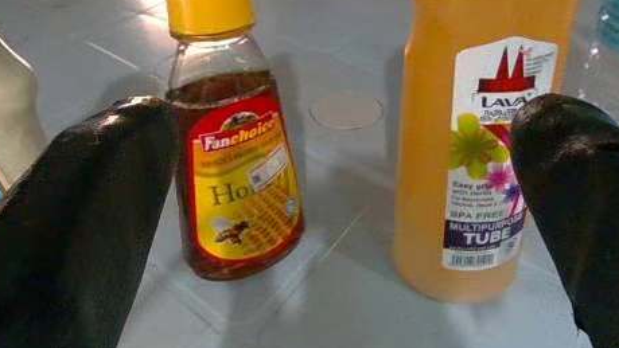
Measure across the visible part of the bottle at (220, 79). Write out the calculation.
True size ~ 4.1 cm
Opposite edges: (169, 85), (270, 74)
Size in the image = sqrt((270 - 169)**2 + (85 - 74)**2) = 102 px
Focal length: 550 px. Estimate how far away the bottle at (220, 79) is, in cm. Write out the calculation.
Depth = focal length * true size / size in the image = 550 * 4.1 / 102 = 22.1 cm
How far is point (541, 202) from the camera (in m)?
0.087
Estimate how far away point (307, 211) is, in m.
0.291
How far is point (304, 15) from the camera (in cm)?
55.4
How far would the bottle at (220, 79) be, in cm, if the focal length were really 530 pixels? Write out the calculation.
Depth = focal length * true size / size in the image = 530 * 4.1 / 102 = 21.3 cm
